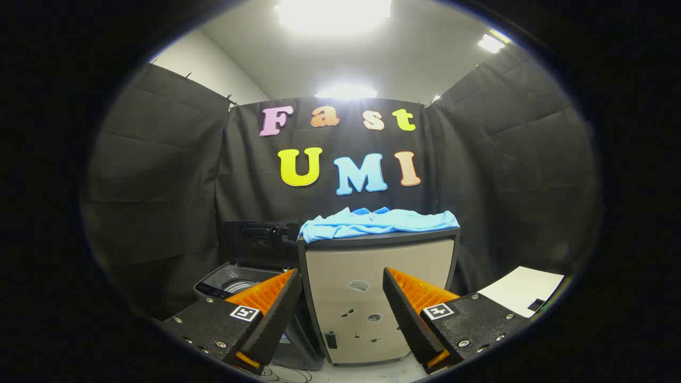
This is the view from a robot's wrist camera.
The z-distance from the camera to the light blue garment at (375, 223) is forty-three centimetres.
The camera's distance to point (293, 95) comes out to two hundred forty-nine centimetres.
The washing machine at (234, 282) appears at a camera distance of fifty-three centimetres.
From the look of it, point (289, 164) is one hundred nineteen centimetres from the camera.
The light blue garment at (375, 223) lies at a distance from the washing machine at (234, 282) of about sixty-four centimetres.
From point (390, 231) to point (385, 173) it is eighty-five centimetres.
